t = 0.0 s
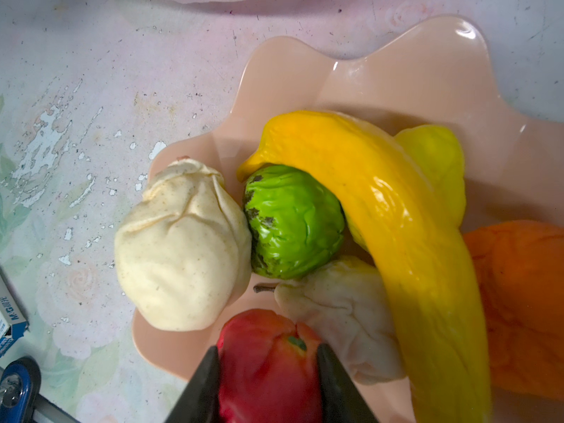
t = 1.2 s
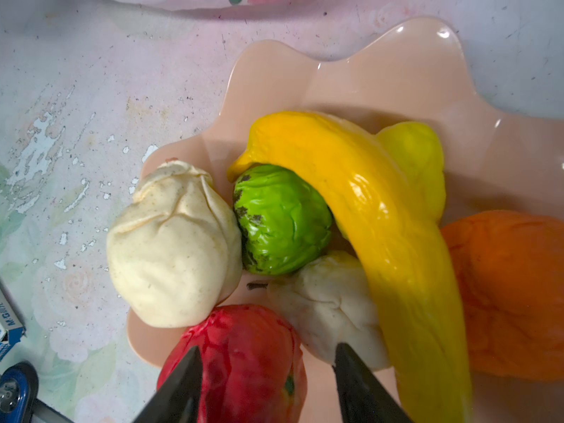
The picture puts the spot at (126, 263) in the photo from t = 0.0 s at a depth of 9.8 centimeters.
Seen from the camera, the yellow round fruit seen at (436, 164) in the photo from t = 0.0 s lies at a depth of 11.5 centimeters.
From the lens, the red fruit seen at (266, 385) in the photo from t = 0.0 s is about 7.2 centimeters away.
